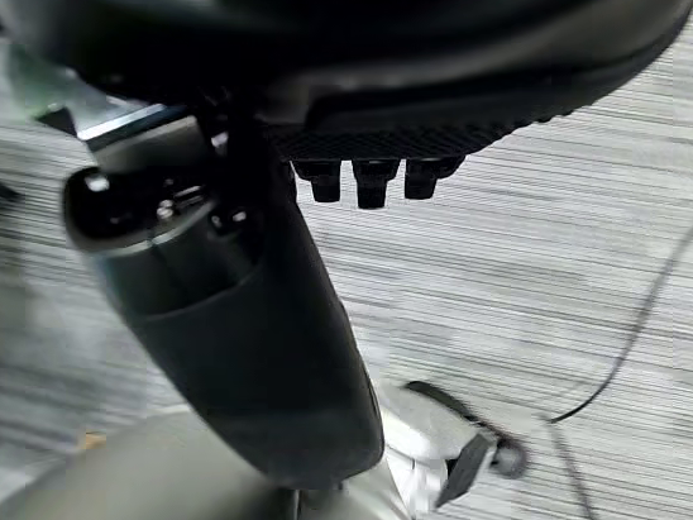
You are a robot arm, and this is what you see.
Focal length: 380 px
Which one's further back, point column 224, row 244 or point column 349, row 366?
point column 349, row 366
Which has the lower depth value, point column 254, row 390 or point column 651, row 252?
point column 254, row 390
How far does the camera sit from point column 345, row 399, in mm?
85
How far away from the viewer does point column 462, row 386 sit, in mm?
601
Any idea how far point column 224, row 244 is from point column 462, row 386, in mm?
617
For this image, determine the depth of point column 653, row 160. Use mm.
658
